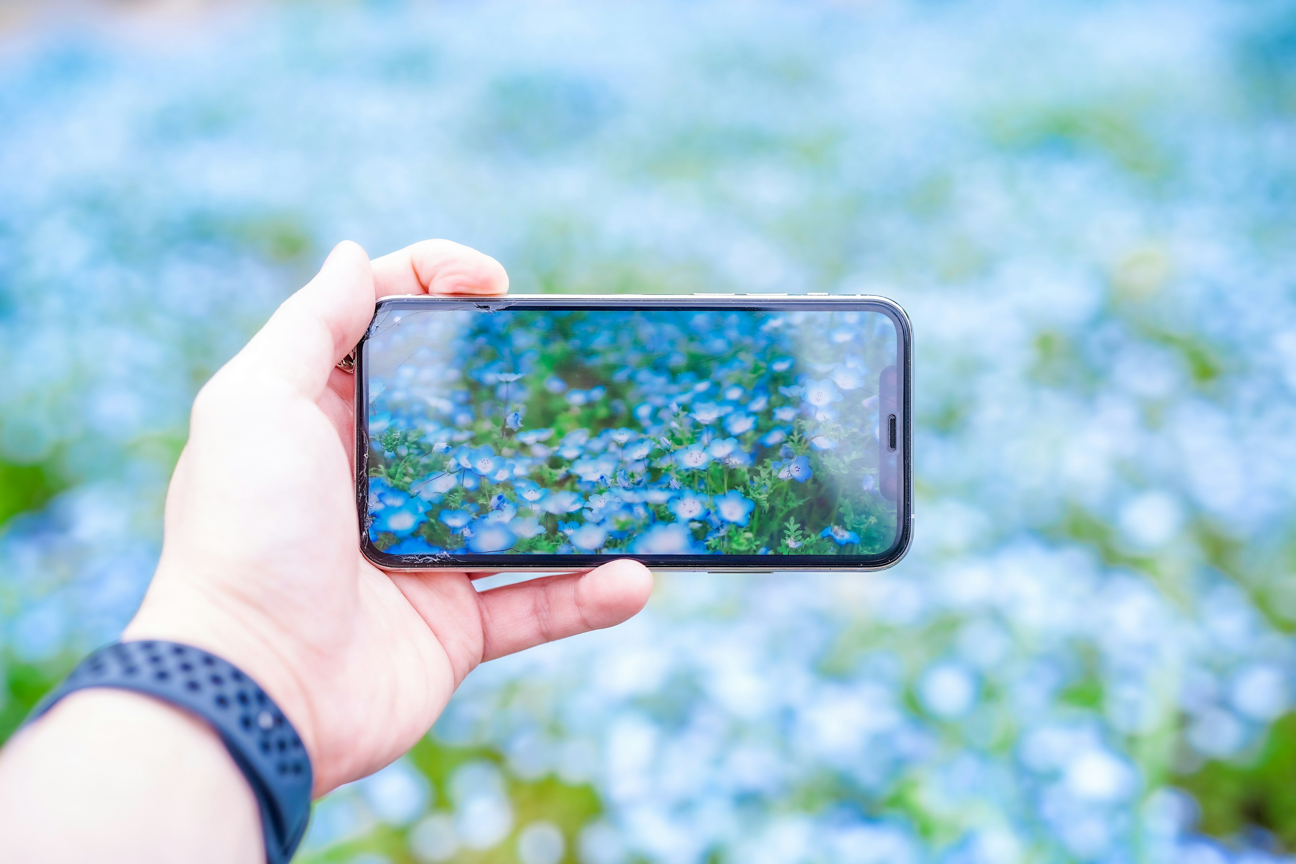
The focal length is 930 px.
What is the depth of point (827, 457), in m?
0.24
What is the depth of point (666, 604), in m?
0.33
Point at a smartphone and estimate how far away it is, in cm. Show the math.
Location: (635, 434)
Edge pixels: (355, 434), (907, 430)
Size in the image = sqrt((907 - 355)^2 + (434 - 430)^2) = 552 px
Real size ≈ 14.3 cm
Depth = focal length * real size / size in the image = 930 * 14.3 / 552 = 24.1 cm
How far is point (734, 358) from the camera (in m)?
0.24
